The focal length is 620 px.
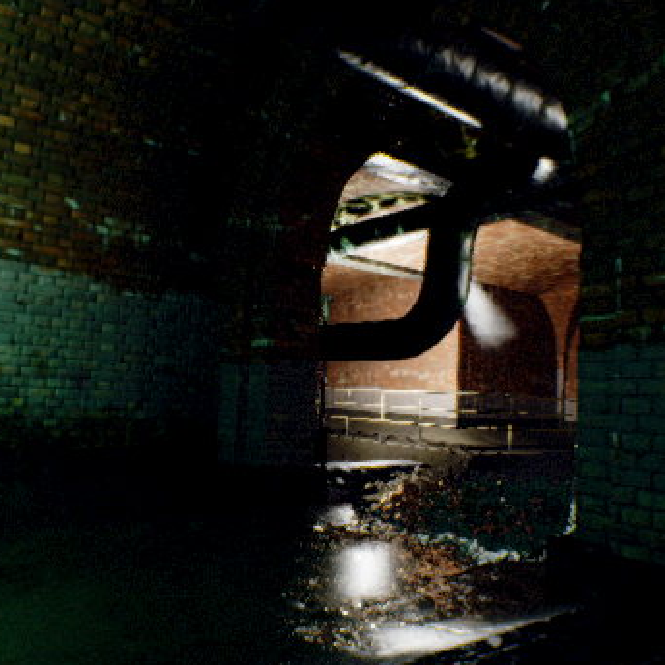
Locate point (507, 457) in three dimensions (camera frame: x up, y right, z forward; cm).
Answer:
(-283, 385, 1421)

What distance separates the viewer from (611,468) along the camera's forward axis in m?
3.38

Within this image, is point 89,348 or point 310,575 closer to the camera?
point 310,575

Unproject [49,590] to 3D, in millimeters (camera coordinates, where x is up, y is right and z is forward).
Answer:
(-1648, -1814, 3745)

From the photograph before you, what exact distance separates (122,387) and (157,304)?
91 cm

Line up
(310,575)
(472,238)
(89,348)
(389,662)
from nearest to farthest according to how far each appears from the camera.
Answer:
1. (389,662)
2. (310,575)
3. (89,348)
4. (472,238)

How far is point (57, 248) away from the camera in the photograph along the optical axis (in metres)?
5.49

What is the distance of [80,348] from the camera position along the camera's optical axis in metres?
5.61

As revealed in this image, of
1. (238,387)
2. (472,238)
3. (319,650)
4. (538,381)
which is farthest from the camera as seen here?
(538,381)

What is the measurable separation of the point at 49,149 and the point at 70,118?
334 mm

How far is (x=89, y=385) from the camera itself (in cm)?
566

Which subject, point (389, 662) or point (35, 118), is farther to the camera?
point (35, 118)

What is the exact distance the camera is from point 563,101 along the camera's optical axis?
398 cm

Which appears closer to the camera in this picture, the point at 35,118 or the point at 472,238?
the point at 35,118

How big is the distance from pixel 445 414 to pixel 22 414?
43.1 ft

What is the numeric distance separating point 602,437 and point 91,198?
15.4ft

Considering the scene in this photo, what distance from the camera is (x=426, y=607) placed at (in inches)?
141

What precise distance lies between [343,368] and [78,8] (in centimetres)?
1597

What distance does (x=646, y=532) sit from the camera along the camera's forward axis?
3219 millimetres

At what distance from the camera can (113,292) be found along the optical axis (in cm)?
584

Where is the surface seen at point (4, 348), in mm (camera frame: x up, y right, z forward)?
(-148, -2884, 5181)

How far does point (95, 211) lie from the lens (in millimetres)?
5710

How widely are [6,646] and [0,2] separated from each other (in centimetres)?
459
